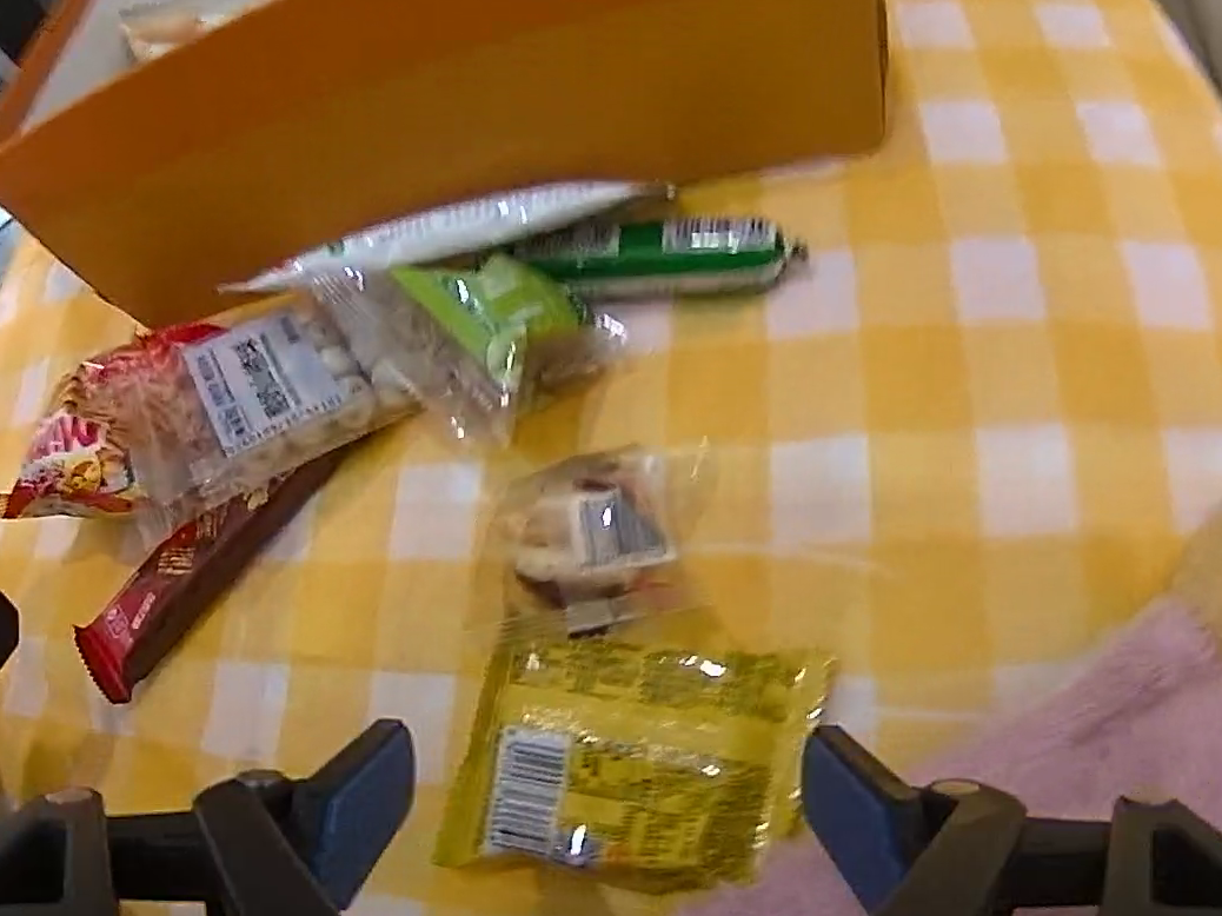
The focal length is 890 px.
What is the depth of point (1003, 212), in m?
0.240
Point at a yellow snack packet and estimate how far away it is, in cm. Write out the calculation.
Location: (639, 767)
Edges: (626, 884), (641, 646)
Apparent size = sqrt((641 - 626)^2 + (884 - 646)^2) = 238 px
Real size: about 5.8 cm
Depth = focal length * real size / apparent size = 890 * 5.8 / 238 = 21.7 cm
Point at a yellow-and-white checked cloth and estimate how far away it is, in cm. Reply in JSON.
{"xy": [1051, 314], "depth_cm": 22.5}
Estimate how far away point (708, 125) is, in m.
0.250
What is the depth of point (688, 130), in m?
0.251
